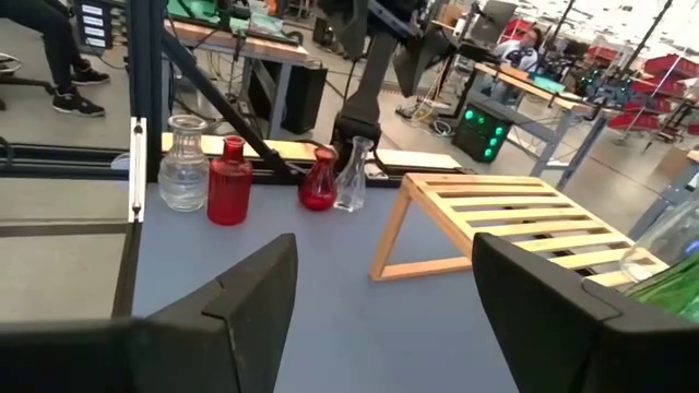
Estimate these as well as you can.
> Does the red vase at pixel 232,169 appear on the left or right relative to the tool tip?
The lateral correction needed for the red vase at pixel 232,169 is to the left.
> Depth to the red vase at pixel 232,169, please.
The distance from the camera to the red vase at pixel 232,169 is 48.6 cm.
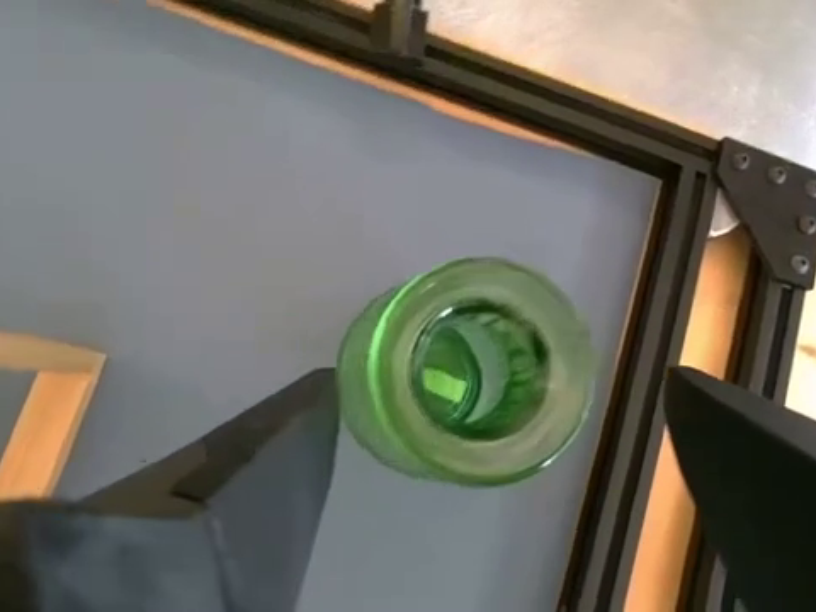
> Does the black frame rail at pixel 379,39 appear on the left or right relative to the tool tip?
The lateral correction needed for the black frame rail at pixel 379,39 is to the left.
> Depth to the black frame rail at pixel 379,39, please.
The distance from the camera to the black frame rail at pixel 379,39 is 24.9 cm.
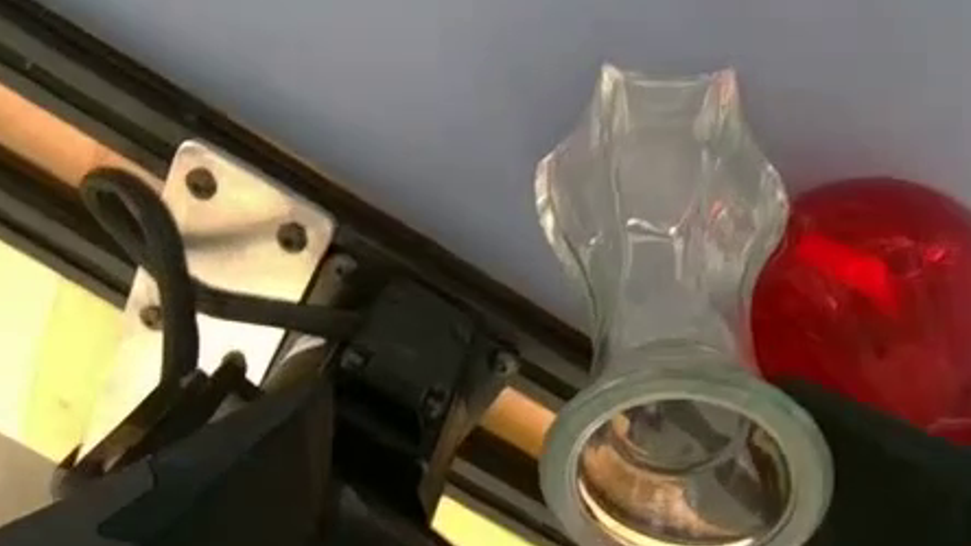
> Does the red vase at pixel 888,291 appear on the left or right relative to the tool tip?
The lateral correction needed for the red vase at pixel 888,291 is to the right.
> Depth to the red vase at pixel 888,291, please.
The distance from the camera to the red vase at pixel 888,291 is 15.8 cm.
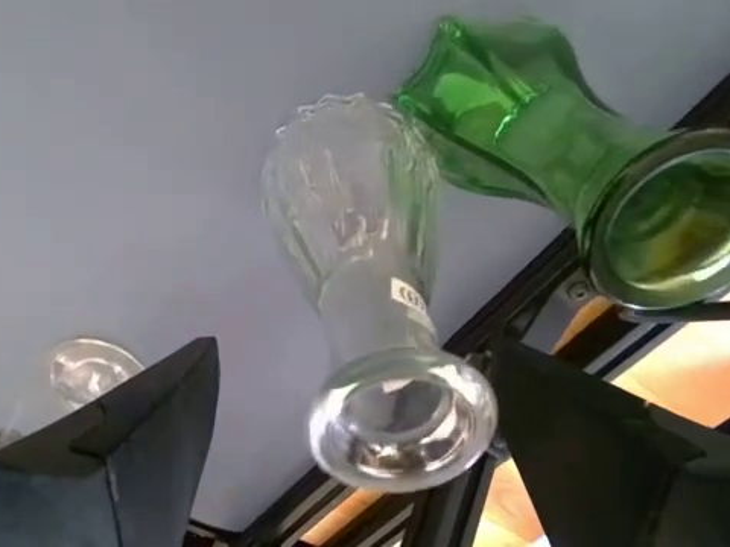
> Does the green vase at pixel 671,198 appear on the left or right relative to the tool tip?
The lateral correction needed for the green vase at pixel 671,198 is to the right.
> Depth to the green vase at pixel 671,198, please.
The distance from the camera to the green vase at pixel 671,198 is 9.3 cm.
